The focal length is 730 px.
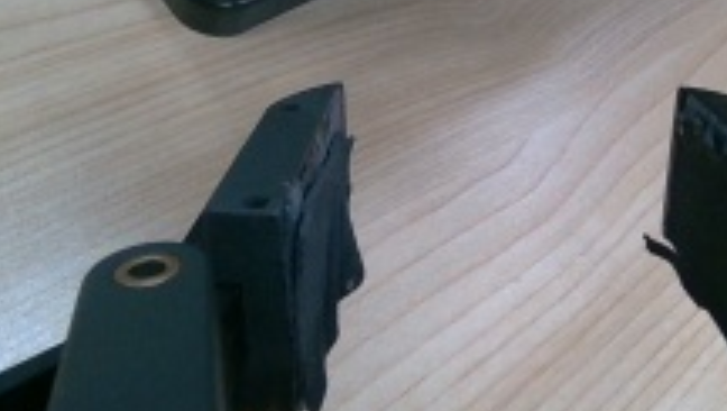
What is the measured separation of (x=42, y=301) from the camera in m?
0.16

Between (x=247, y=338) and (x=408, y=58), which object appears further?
(x=408, y=58)

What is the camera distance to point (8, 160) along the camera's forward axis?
0.17 meters

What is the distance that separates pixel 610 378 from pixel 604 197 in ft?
0.17

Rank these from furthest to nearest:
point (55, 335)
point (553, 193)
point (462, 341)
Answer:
point (553, 193), point (462, 341), point (55, 335)

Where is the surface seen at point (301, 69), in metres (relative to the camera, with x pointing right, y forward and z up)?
(-0.016, 0.195, 0.037)

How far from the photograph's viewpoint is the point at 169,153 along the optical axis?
17.7cm

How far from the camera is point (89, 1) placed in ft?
0.61

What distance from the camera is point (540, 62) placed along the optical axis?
0.22 m

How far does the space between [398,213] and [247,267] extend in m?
0.11

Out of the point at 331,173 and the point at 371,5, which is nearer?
the point at 331,173

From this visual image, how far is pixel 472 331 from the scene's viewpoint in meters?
0.18

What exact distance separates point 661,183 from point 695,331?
0.145 ft

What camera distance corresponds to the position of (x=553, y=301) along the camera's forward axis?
0.19 metres

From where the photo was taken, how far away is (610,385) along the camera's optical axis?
0.18m

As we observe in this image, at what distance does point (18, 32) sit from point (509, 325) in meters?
0.14

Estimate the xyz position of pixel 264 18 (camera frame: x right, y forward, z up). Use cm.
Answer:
(-2.6, 19.5, 5.0)

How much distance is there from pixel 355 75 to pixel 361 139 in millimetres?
20

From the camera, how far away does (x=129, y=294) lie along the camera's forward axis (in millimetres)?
71

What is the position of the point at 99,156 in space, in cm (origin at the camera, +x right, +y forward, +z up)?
(-6.0, 17.2, 1.2)

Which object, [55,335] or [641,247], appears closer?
[55,335]

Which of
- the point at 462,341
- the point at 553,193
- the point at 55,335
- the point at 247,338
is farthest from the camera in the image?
the point at 553,193

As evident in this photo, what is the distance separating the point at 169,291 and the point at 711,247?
0.06 metres
